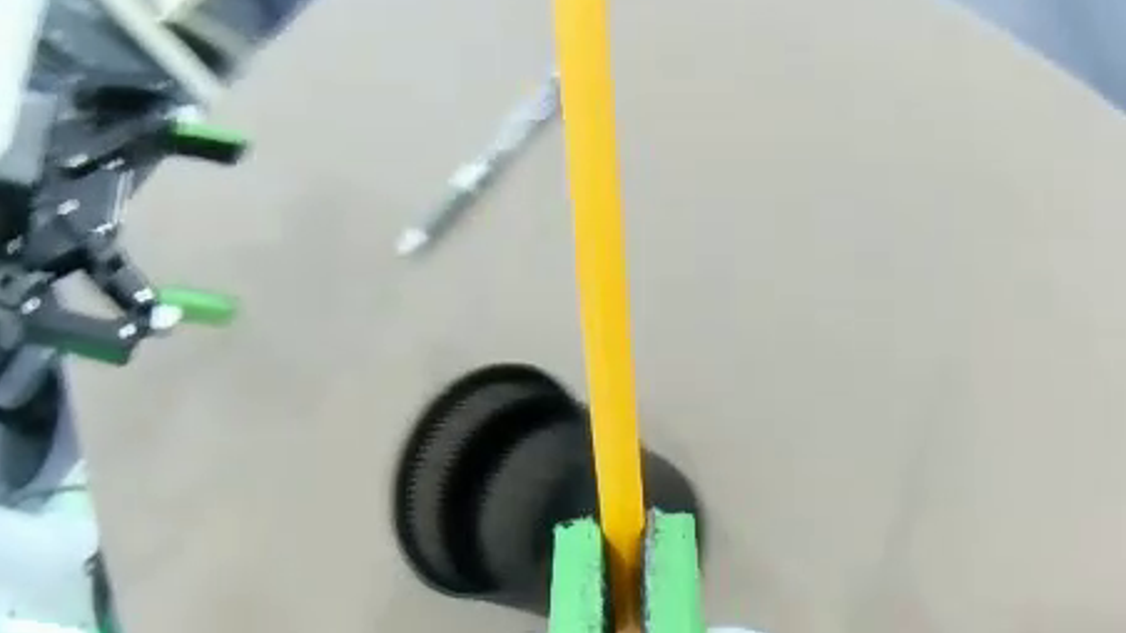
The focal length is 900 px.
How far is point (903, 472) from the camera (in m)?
0.332
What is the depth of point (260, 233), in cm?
56.4
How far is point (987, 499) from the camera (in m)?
0.314
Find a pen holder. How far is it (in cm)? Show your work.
Pixel: (469, 484)
Endpoints: (444, 591), (551, 377)
Size in the image = √((551 − 444)² + (591 − 377)²) = 239 px
Actual size ≈ 8.1 cm
Depth = focal length × actual size ÷ size in the image = 900 × 8.1 ÷ 239 = 30.5 cm
